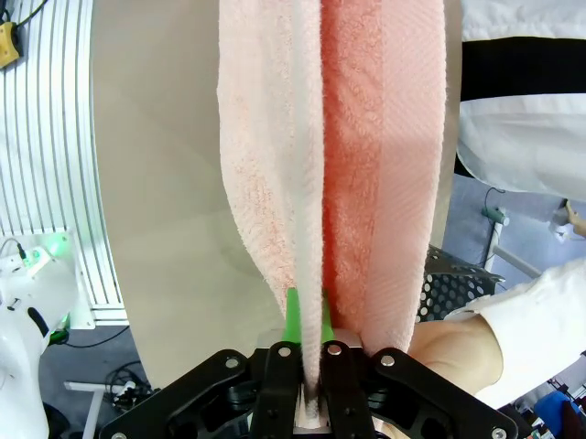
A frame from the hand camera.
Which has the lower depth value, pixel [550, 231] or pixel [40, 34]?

pixel [40, 34]

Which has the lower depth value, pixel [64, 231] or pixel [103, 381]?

pixel [64, 231]

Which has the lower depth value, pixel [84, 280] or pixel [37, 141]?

pixel [37, 141]

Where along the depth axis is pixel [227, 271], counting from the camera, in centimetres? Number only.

52.6

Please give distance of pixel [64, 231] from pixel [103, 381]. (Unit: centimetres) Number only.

153.7

